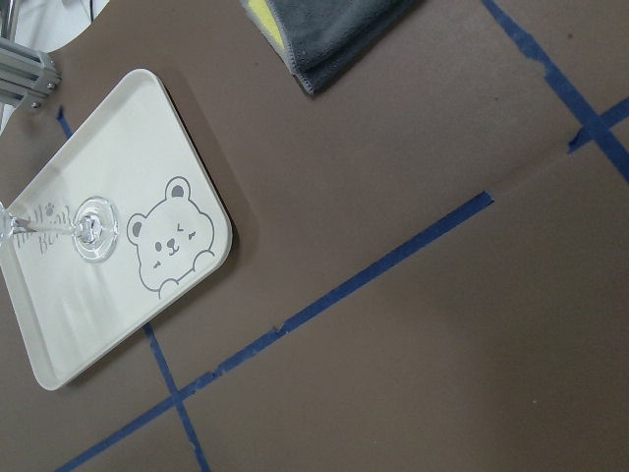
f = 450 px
Along the optical axis, the spot at (28, 49) is offset behind the spot at (519, 40) by nineteen centimetres.
The spot at (156, 411) and the spot at (519, 40) sit about forty-three centimetres from each other.
A straight line from the spot at (101, 36) to the spot at (35, 421) would be forty-three centimetres long.
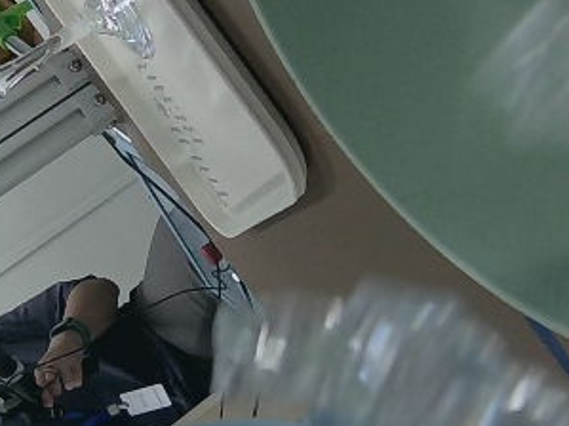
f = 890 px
Along the optical axis, the spot at (221, 185) is offset behind the spot at (520, 185) by thirty-seven centimetres.
The spot at (520, 185) and the spot at (529, 225) sit about one centimetre from each other.
A straight line from the spot at (341, 183) to the spot at (423, 10) would be twenty centimetres long.
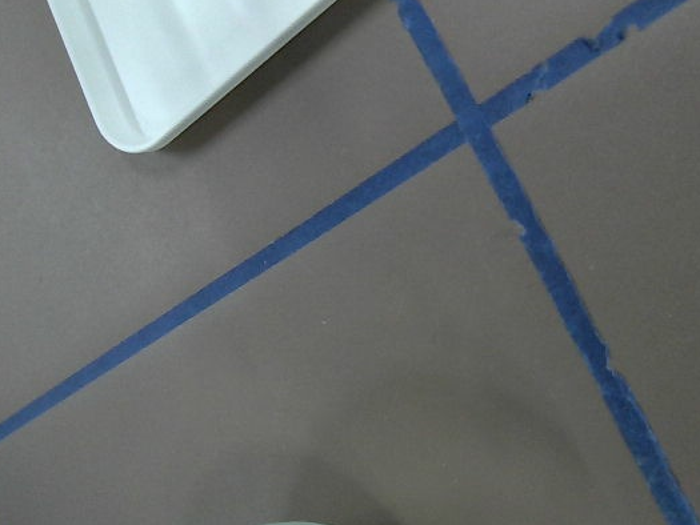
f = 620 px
Along the optical axis, the spot at (175, 23) is offset behind the spot at (435, 244) by six centimetres.
The spot at (435, 244) and the spot at (175, 23) sit about seventeen centimetres from each other.
A straight line from the spot at (311, 24) to the spot at (388, 75) would be five centimetres long.
